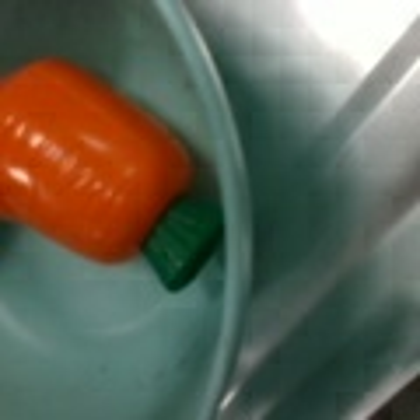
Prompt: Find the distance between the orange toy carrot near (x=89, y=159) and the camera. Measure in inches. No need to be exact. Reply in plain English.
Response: Seen from the camera, the orange toy carrot near (x=89, y=159) lies at a depth of 4 in.

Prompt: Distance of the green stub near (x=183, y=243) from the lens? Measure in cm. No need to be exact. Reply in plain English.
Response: Relative to the camera, the green stub near (x=183, y=243) sits at a depth of 11 cm.

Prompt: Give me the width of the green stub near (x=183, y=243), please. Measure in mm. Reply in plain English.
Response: The real width of the green stub near (x=183, y=243) is roughly 11 mm.

